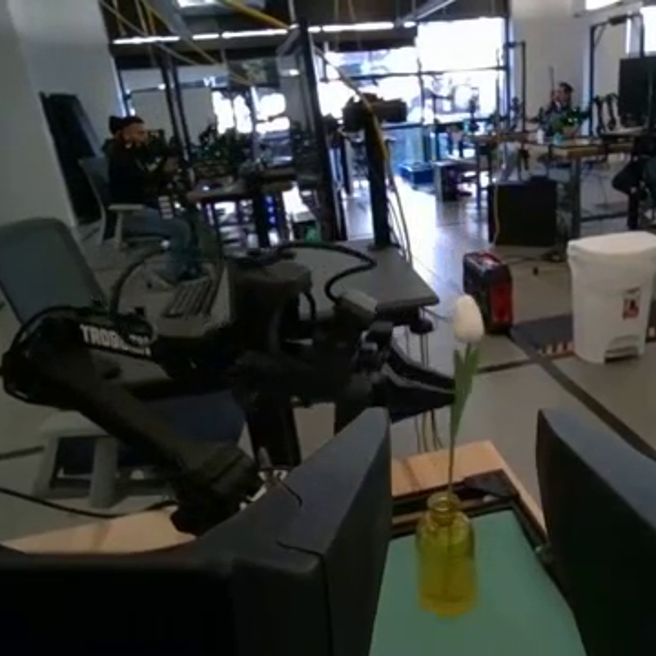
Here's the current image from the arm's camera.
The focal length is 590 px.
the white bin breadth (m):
0.41
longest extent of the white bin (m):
0.65
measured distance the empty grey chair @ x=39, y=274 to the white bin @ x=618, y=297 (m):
2.45
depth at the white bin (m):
2.93
